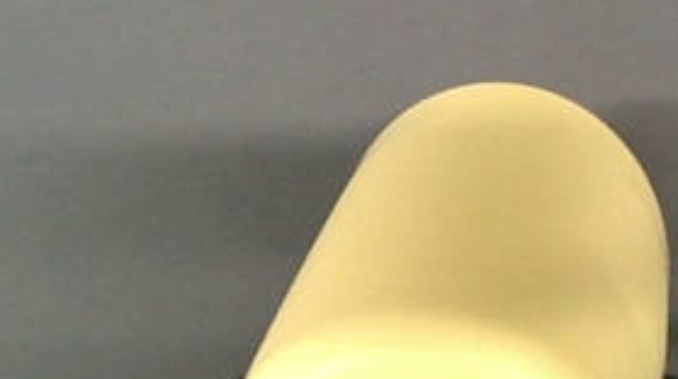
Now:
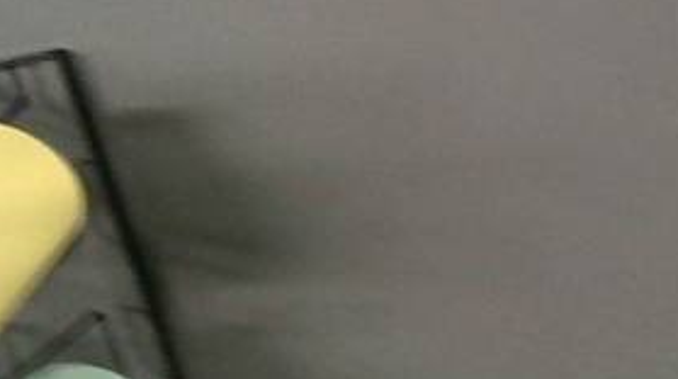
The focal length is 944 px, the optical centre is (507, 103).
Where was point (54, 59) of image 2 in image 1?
out of view
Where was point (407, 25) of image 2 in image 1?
[107, 317]
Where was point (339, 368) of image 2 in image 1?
out of view
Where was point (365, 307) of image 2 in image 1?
out of view
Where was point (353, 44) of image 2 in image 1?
[22, 341]
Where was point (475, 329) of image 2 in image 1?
out of view
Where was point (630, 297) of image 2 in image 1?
out of view
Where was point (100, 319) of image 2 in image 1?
out of view
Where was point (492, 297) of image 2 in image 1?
out of view
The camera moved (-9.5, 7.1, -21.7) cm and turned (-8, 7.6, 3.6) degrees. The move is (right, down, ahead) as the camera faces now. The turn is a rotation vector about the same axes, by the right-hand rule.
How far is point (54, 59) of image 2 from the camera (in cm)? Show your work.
Same point in image 1: out of view, so can't triangulate
Depth ≈ 47.8 cm
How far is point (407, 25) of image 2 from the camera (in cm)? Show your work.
Same point in image 1: (107, 317)
Lens distortion: small
Without the rotation = (107, 317) rotated by (8, -7.6, -3.6) degrees = (-27, 221)
Parallax in x = -27 - 407 = -434 px
Pixels from centre = -27 - 507 = -534 px
Depth = (focal length · move right - pixels from centre · move ahead) / parallax = (944 · (-9.5) - (-534) · (-21.7)) / (-434) = (-8968 - 11587.8) / (-434) = -20555.8 / (-434) = 47.4 cm
